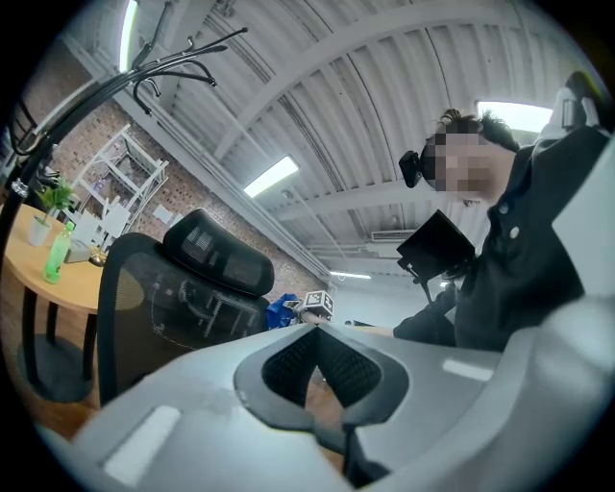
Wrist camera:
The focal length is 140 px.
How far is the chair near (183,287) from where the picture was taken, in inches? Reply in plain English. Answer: The chair near (183,287) sits 11.0 in from the camera.
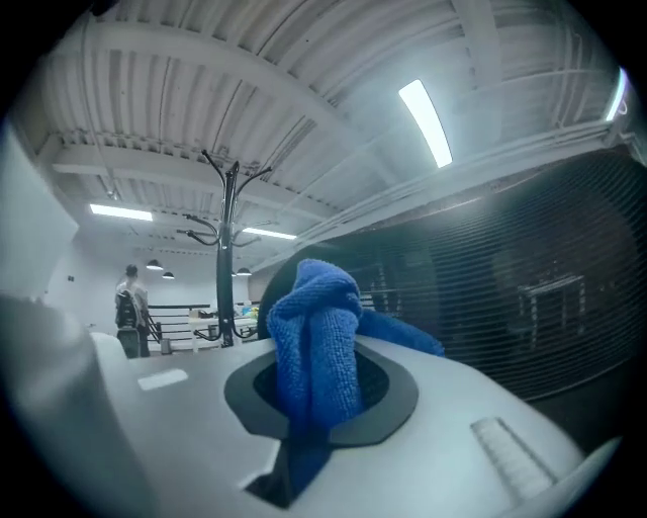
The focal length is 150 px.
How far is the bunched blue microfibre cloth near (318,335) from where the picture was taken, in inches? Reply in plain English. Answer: The bunched blue microfibre cloth near (318,335) sits 2.8 in from the camera.
